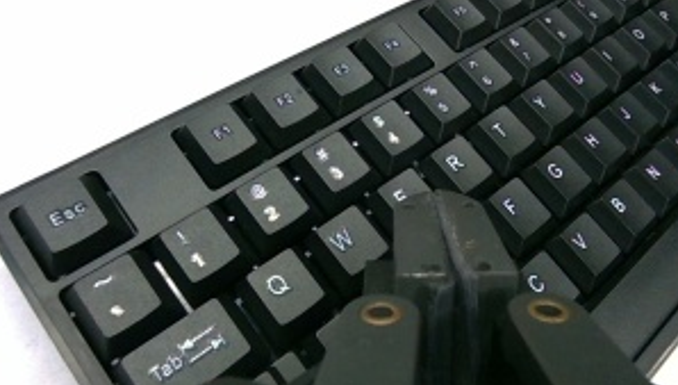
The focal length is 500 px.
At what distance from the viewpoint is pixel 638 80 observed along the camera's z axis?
0.160 meters

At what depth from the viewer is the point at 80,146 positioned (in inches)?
5.72

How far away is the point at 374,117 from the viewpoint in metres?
0.133

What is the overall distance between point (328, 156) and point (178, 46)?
0.072 m

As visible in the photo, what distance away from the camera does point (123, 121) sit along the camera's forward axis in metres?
0.150

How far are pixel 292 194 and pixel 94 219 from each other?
0.043 meters

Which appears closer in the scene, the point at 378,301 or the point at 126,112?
the point at 378,301

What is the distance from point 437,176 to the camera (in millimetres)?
130

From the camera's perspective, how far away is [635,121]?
146 mm

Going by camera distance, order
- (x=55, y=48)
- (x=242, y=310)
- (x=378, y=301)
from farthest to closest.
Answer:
(x=55, y=48), (x=242, y=310), (x=378, y=301)

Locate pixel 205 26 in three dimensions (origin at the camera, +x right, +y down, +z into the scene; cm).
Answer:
(-4.4, -5.5, 17.0)

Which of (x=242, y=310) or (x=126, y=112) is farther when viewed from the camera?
(x=126, y=112)

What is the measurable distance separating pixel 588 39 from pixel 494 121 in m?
0.058

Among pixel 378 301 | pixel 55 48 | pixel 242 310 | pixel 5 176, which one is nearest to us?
pixel 378 301

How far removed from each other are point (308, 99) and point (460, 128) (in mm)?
44

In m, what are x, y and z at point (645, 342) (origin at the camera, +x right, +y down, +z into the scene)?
(0.079, 0.039, 0.118)

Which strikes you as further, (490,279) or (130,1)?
(130,1)

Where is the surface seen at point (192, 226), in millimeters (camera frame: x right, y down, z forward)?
(-33, 8, 115)

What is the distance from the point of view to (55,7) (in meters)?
0.167

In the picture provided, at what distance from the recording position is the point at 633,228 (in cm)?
12.9

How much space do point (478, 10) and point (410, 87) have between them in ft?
0.148

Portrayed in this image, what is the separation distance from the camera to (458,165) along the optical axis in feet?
0.429

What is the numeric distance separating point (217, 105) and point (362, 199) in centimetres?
4.5
